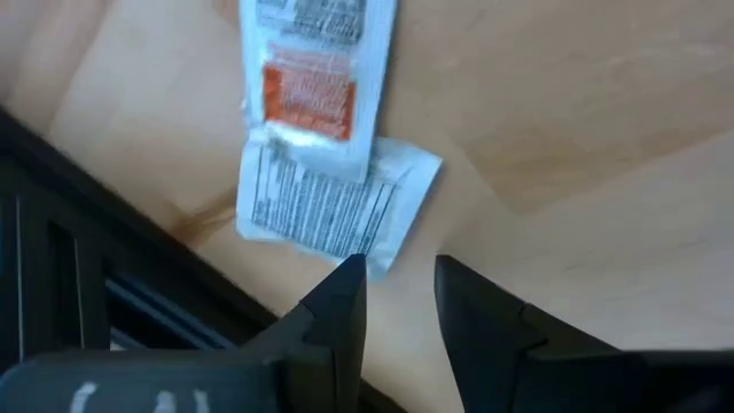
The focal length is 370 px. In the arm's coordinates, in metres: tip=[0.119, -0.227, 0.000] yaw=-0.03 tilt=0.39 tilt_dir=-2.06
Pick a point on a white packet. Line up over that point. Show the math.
White packet: pixel (314, 40)
Spot straight below the gripper: (405, 262)
Gap right in the image ≈ -0.023 m
Gap up in the image ≈ 0.062 m
Image right, in the arm's axes = (cos(yaw), sin(yaw)) = (cos(-0.03), sin(-0.03)) = (1.000, -0.030)
Image up, in the arm's axes = (-sin(yaw), cos(yaw)) = (0.030, 1.000)
Move = gap right × image right + gap up × image up = -0.023 × (1.000, -0.030) + 0.062 × (0.030, 1.000) = (-0.021, 0.063) m
Target = tip + move = (0.119, -0.227) + (-0.021, 0.063) = (0.098, -0.164) m
Length of the move = √((-0.021)² + 0.063²) = 0.066 m
Lined up to begin with (within 0.02 m)? 0.066 ≥ 0.02, so no
